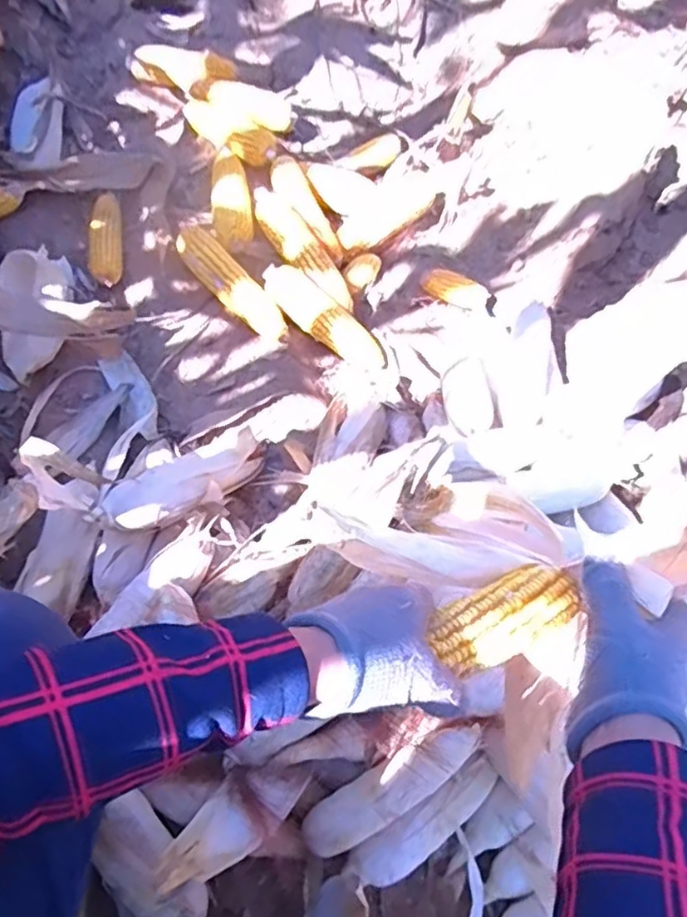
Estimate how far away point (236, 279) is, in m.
0.818
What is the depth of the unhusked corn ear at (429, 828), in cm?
64.6
